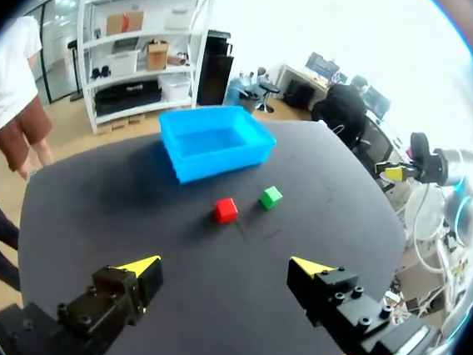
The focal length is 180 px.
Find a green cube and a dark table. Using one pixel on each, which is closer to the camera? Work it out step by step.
Green cube: pixel (271, 197), depth ≈ 33.1 cm
Dark table: pixel (201, 326), depth ≈ 20.5 cm
Comparison: 20.5 < 33.1
Closer to the camera: dark table
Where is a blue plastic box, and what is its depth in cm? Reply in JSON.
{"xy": [215, 142], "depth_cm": 43.1}
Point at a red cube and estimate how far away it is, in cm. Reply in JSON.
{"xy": [225, 210], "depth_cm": 29.5}
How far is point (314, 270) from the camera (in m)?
0.073
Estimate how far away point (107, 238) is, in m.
0.248
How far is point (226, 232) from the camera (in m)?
0.302
